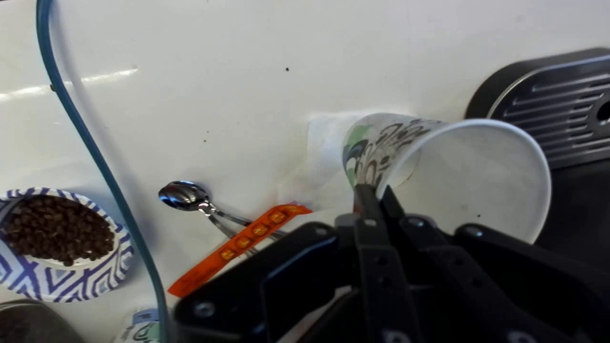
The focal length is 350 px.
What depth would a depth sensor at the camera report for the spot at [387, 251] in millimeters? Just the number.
102
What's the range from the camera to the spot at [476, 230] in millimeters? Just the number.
119
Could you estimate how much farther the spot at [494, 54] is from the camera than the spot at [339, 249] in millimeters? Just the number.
243
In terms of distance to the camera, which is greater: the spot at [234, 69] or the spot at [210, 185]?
spot at [210, 185]
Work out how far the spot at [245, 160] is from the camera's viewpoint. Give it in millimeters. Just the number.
381
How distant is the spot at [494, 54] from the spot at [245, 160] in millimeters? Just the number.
285
